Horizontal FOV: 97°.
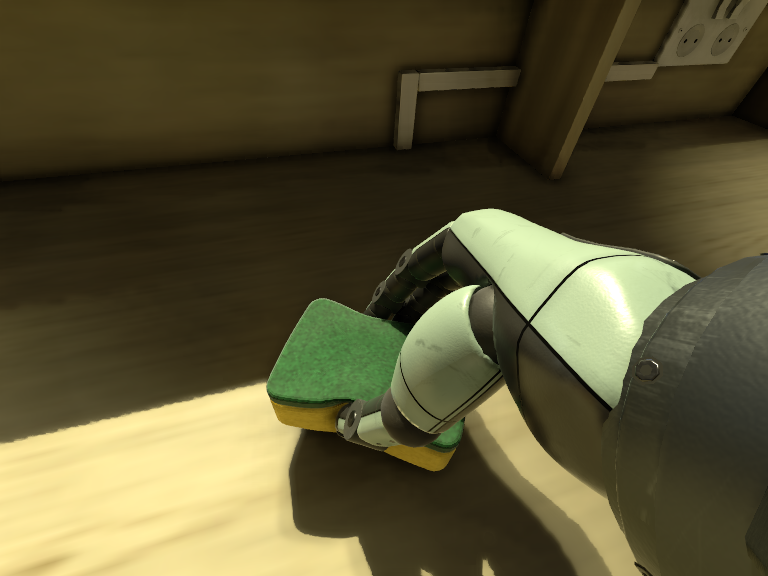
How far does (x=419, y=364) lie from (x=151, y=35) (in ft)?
1.360

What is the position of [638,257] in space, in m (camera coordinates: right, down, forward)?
(0.051, -0.006, 0.068)

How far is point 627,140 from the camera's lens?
0.518 meters

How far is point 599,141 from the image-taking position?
511mm

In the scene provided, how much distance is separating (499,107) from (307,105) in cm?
26.5

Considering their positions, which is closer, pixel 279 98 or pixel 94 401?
pixel 94 401

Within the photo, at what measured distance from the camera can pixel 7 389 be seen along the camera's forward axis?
0.211 metres

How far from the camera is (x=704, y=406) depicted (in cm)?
3.7

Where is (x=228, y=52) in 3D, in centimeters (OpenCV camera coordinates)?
(-15.9, -24.1, 34.7)

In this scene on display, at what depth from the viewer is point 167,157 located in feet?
1.312

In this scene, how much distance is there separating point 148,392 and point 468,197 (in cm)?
34.4

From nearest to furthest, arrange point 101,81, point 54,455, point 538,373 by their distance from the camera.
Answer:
point 538,373 → point 54,455 → point 101,81

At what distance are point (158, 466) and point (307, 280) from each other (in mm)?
156

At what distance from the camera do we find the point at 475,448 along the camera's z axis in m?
0.199

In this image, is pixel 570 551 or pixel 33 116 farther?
pixel 33 116

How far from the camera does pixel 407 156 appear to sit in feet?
1.477

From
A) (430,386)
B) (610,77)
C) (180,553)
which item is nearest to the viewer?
(430,386)

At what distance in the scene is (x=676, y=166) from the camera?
18.28 inches

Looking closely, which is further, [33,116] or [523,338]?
[33,116]

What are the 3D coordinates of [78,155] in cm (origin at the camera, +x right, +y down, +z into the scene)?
(-33.5, -14.5, 37.3)

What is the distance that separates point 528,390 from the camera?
68 millimetres

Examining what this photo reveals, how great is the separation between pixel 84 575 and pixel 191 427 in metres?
0.070

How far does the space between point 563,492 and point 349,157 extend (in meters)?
0.406
